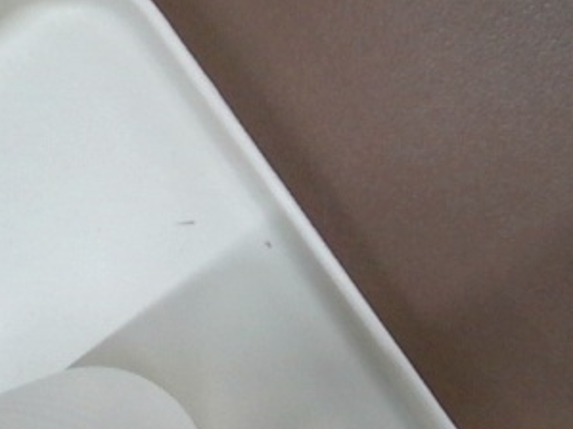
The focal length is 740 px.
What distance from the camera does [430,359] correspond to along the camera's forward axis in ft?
0.615

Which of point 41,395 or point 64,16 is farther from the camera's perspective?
point 64,16

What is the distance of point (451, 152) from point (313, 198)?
0.036 metres

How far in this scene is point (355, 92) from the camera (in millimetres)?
190

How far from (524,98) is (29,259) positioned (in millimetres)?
134

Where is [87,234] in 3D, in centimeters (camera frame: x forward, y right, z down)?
(19.5, -5.3, 0.5)

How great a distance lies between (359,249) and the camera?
0.189 m

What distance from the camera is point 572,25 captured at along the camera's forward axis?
0.184 metres

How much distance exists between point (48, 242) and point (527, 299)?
124 mm

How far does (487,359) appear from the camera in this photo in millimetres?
186

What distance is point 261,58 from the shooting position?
192mm

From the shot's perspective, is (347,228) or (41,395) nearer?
(41,395)

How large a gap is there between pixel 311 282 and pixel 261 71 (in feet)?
0.181

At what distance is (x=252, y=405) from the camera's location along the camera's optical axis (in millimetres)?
190

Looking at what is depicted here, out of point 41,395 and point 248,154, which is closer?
point 41,395

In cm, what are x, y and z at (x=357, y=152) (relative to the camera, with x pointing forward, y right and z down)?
(18.9, 1.8, -1.5)

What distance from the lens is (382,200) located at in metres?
0.189

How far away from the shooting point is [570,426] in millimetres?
183

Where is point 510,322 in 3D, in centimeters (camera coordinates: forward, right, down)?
(18.5, 5.5, 2.7)

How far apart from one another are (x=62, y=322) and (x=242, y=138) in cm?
7.0
